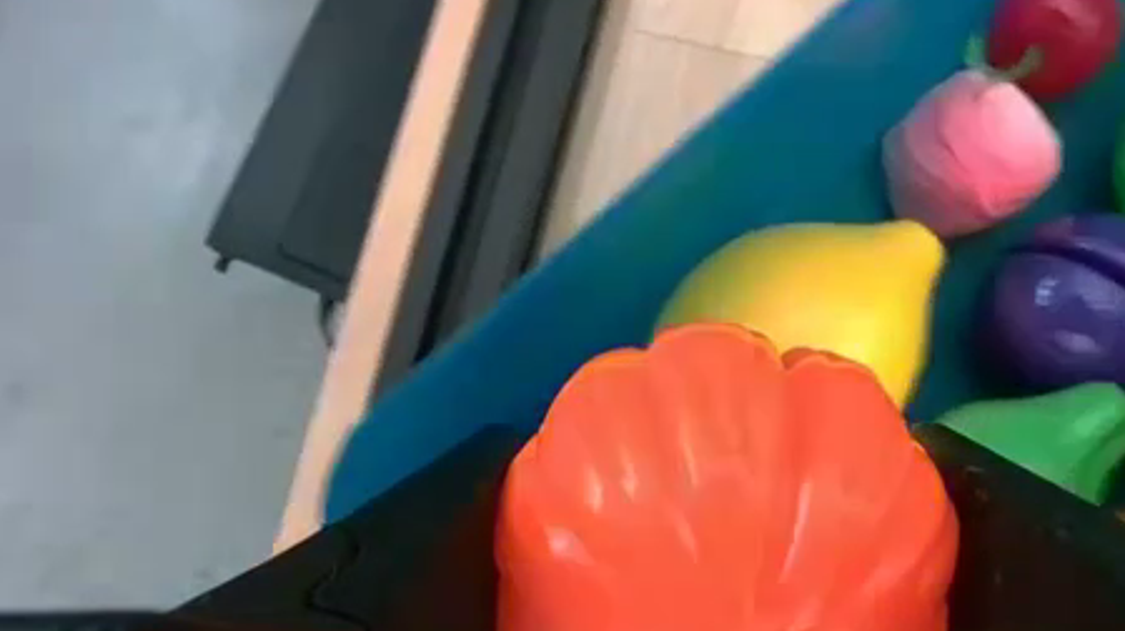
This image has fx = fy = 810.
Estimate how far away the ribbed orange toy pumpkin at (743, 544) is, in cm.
8.1
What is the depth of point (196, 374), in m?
1.021
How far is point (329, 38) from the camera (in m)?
0.531
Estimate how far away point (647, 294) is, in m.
0.125
